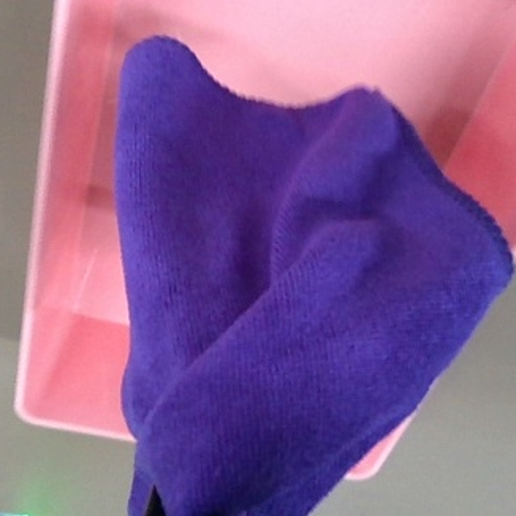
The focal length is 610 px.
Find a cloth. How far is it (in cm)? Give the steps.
Pixel: (314, 269)
Edges: (128, 298), (503, 286)
Size in pixels = sqrt((503 - 128)^2 + (298 - 286)^2) = 375 px
Physical size: about 8.9 cm
Distance from the camera = focal length * physical size / size in pixels = 610 * 8.9 / 375 = 14.5 cm
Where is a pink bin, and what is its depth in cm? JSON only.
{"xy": [510, 48], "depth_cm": 34.5}
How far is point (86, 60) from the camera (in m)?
0.30
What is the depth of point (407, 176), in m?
0.15
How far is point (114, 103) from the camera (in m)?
0.36
